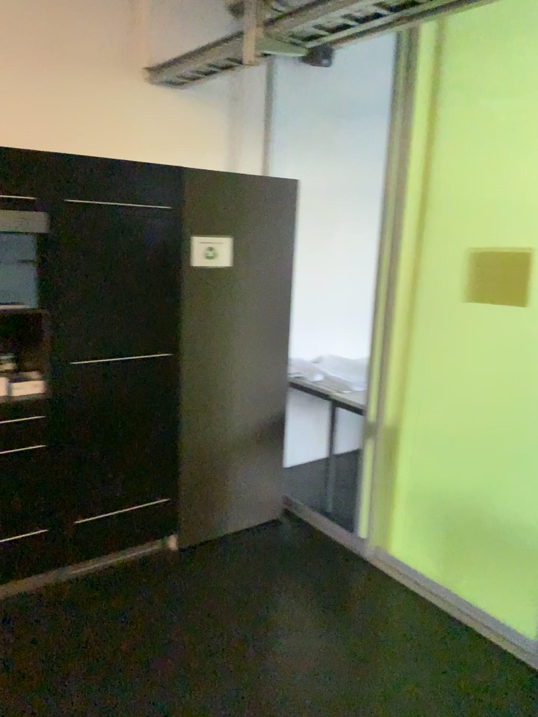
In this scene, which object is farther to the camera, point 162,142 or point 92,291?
point 162,142

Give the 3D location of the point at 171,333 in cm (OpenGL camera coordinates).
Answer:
(-46, 8, -281)

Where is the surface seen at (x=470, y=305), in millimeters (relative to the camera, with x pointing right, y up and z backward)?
(833, 186, -2439)

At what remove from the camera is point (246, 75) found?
11.4ft

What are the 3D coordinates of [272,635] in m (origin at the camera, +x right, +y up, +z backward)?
(0.02, -1.16, -2.41)

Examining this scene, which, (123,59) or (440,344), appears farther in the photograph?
(123,59)

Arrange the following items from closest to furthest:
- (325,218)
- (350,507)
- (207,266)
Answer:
(207,266) < (350,507) < (325,218)

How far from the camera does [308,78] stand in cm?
374

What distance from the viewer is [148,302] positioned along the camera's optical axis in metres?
2.70

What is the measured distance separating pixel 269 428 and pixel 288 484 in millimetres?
966

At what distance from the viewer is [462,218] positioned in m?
2.44

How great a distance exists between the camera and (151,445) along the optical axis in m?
2.86

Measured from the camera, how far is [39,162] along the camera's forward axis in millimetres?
2311

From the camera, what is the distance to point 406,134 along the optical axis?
2.62 meters

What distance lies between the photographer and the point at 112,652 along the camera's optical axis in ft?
7.45

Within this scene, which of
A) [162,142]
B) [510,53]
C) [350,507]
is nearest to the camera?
[510,53]

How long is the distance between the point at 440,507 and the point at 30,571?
1.86m

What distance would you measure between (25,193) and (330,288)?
7.76 ft

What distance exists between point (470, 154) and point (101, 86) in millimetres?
1823

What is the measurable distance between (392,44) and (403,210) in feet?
2.92

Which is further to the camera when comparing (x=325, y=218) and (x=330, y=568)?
(x=325, y=218)

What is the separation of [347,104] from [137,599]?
3248mm

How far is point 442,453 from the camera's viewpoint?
2615 millimetres
